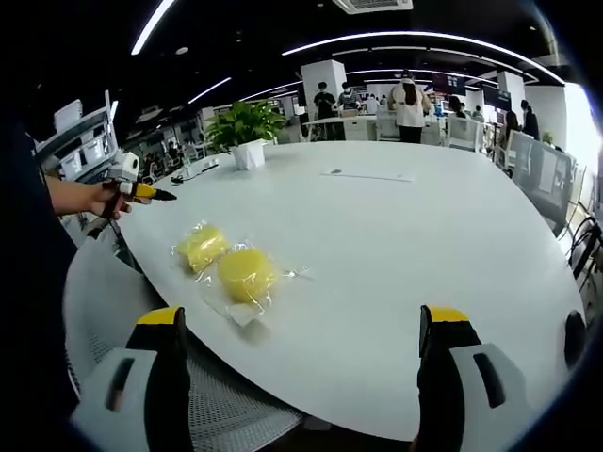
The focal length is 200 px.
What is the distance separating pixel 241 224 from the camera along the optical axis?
0.450 meters

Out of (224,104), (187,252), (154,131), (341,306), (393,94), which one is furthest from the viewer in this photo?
(224,104)

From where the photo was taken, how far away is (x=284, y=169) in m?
0.777

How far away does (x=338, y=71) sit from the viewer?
446.1 centimetres

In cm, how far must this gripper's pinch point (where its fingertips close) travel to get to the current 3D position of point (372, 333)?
11.3

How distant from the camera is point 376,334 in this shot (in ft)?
0.606

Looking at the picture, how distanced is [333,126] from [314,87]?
7.525 ft

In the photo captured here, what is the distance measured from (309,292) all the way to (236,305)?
0.104 metres

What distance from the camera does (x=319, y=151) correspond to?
96.5 cm

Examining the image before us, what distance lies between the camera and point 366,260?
28.7cm

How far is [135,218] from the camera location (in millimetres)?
690

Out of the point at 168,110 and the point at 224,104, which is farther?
the point at 224,104

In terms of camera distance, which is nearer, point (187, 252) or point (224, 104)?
point (187, 252)

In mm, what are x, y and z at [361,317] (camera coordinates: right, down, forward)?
(69, 113, 208)

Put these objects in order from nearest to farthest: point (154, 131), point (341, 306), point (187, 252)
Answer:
point (341, 306), point (187, 252), point (154, 131)

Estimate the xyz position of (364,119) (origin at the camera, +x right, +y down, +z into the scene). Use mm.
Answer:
(973, -1647, 2762)

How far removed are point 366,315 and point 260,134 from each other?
2.673ft

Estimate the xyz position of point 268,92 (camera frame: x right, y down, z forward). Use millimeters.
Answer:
(-1054, -4005, 5136)

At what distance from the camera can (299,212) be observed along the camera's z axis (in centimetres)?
44.9

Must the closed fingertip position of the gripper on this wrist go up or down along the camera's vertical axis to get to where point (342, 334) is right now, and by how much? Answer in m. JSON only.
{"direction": "down", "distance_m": 0.071}

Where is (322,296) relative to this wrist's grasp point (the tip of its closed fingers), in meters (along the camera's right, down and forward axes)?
(0.014, 0.042, 0.120)

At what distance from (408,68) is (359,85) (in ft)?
6.022

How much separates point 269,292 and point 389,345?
17.4 centimetres

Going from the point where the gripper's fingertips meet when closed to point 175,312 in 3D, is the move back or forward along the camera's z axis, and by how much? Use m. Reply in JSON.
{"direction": "back", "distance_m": 0.043}

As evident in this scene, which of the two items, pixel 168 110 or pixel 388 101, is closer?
pixel 388 101

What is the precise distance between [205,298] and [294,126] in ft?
19.745

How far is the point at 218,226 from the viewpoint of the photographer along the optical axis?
461mm
